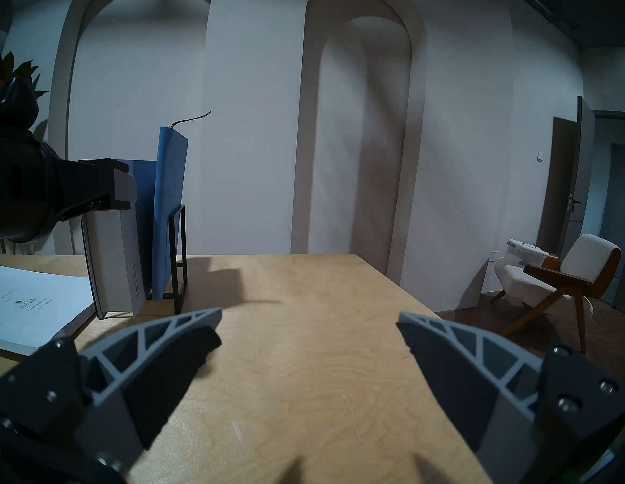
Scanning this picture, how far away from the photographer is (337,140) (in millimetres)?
1630

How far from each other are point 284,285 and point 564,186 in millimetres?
3543

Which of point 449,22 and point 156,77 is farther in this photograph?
point 449,22

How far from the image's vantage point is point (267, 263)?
1.897ft

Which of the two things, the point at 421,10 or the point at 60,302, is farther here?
the point at 421,10

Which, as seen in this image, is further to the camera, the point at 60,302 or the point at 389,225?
the point at 389,225

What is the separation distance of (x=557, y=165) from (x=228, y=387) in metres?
3.572

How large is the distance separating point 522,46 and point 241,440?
10.989ft

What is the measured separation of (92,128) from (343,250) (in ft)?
5.578

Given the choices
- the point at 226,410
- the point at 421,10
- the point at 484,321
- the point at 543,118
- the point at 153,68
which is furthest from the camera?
the point at 543,118

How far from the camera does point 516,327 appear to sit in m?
1.603

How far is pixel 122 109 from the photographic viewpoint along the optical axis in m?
1.240

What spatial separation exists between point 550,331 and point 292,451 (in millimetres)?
2479

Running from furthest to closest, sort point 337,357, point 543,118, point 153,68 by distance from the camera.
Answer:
point 543,118 → point 153,68 → point 337,357

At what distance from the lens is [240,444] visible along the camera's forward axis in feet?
0.604

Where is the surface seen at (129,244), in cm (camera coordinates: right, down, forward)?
(-19.7, 0.3, 26.3)

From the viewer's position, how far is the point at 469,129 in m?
1.663

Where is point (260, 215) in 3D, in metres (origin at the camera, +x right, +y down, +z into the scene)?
(-0.283, -0.146, 1.425)

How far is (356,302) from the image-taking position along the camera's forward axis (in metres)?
0.431

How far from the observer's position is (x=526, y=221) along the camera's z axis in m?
2.361

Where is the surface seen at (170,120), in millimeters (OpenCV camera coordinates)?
(-777, -670, 1329)

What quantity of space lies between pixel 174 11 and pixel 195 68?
0.370 meters

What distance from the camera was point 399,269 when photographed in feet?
5.911
